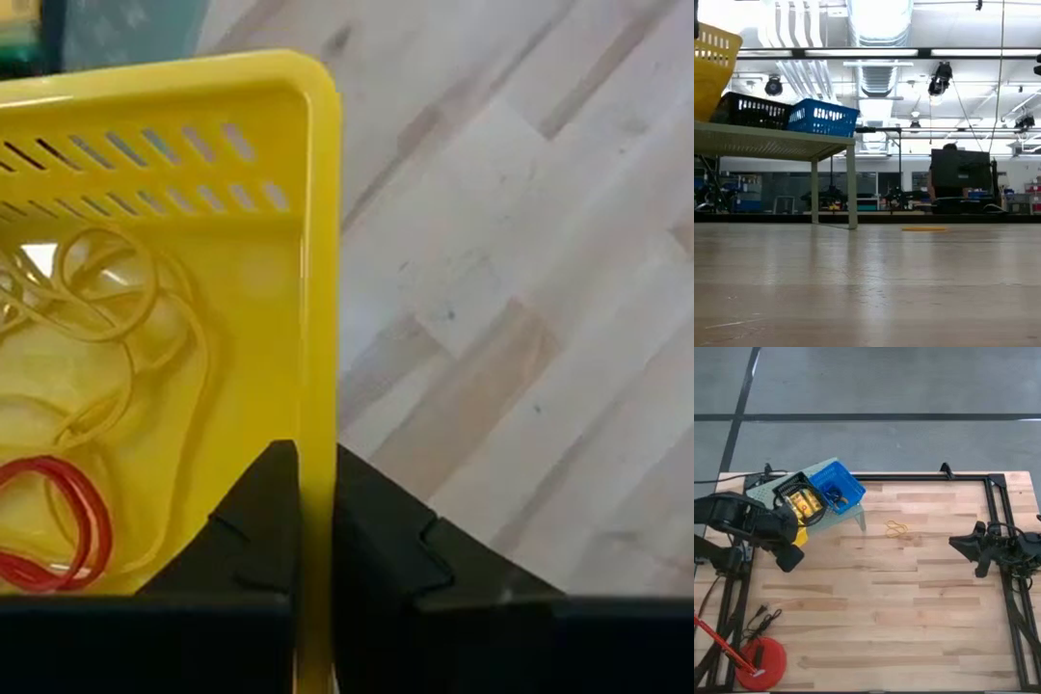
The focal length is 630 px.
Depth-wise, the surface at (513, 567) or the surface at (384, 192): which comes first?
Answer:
The surface at (513, 567)
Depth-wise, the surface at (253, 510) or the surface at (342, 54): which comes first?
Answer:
The surface at (253, 510)
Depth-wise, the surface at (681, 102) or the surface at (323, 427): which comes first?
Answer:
The surface at (323, 427)
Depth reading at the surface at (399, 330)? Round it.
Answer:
37 centimetres
